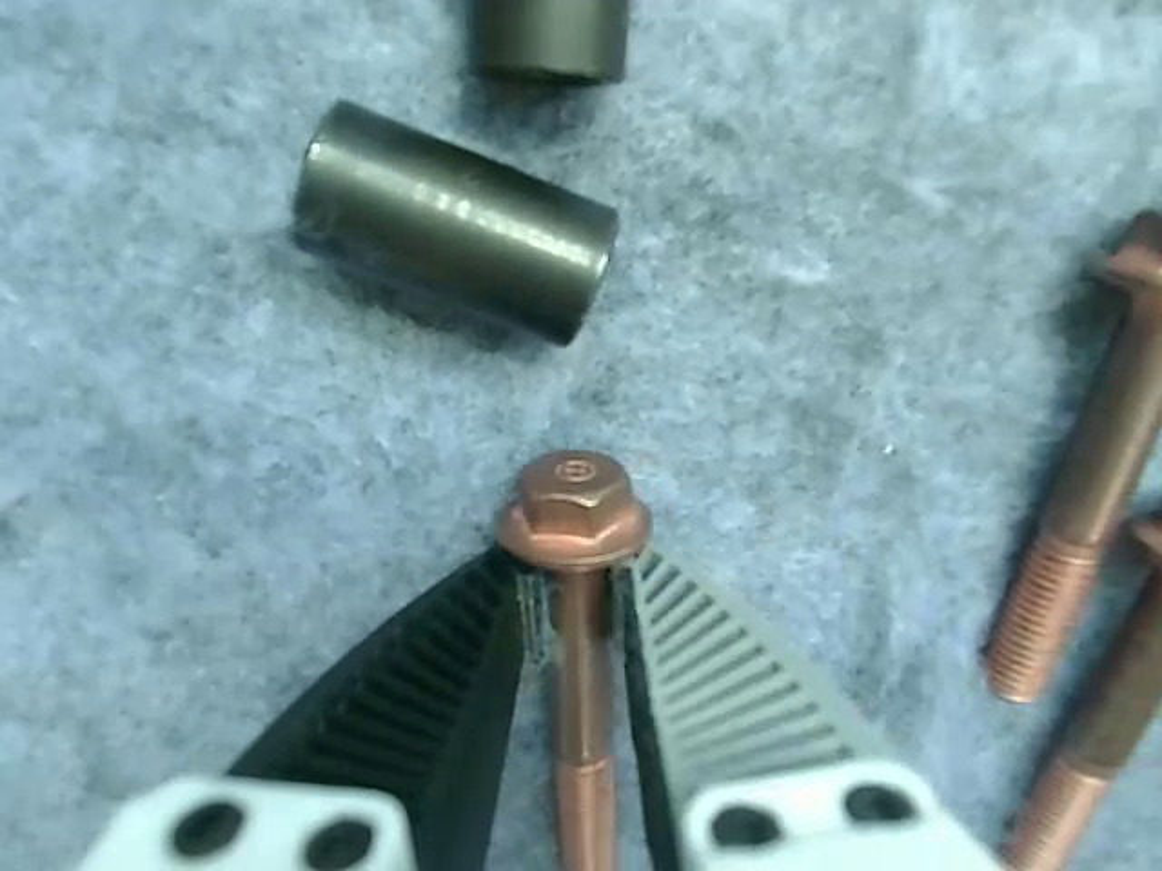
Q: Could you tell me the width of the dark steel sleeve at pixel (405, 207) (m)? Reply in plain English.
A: Just about 0.016 m.
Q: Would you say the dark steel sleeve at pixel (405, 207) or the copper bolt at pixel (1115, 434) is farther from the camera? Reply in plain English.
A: It's the copper bolt.
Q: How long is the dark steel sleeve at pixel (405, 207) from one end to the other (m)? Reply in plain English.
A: 0.034 m end to end.
